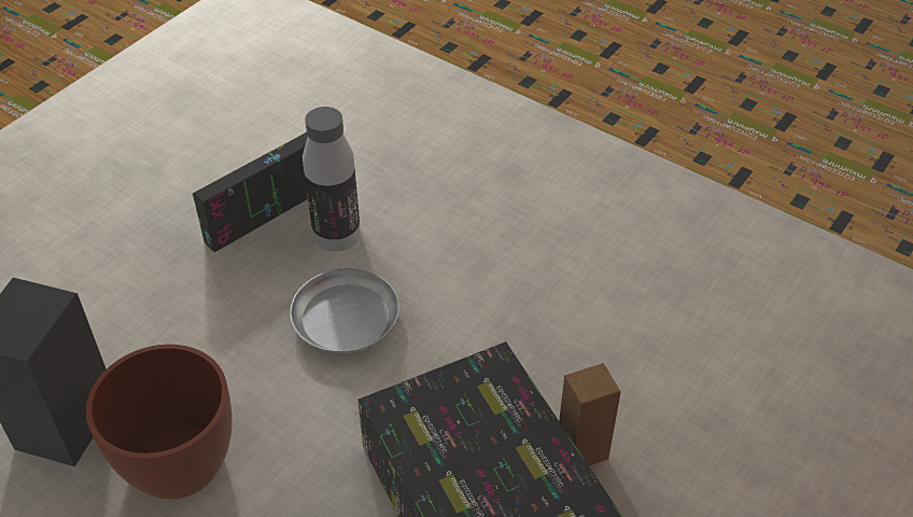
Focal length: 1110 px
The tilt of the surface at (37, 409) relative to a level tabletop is 90 deg.
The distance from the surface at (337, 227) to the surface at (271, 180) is 2.9 inches.
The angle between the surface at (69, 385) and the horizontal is 90 deg.
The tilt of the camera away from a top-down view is 43 deg.
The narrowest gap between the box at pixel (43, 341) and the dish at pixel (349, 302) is 5.7 inches.
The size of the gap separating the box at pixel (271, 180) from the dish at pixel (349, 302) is 3.6 inches.
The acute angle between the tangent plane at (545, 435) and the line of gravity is 90 deg.
